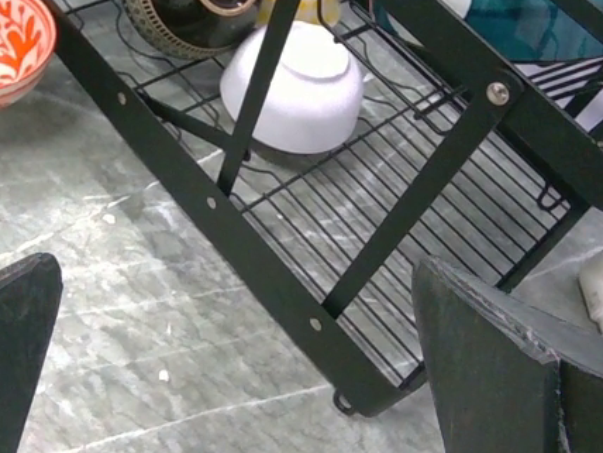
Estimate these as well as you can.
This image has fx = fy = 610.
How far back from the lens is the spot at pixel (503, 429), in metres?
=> 0.099 m
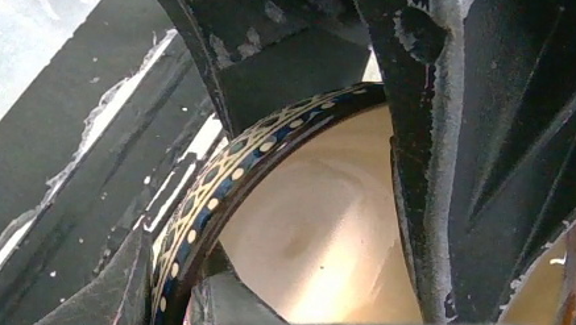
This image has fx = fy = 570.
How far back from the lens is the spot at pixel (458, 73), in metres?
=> 0.092 m
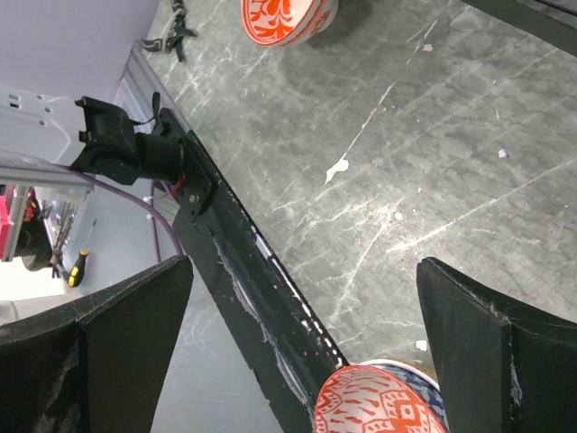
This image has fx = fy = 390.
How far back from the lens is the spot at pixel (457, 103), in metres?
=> 0.295 m
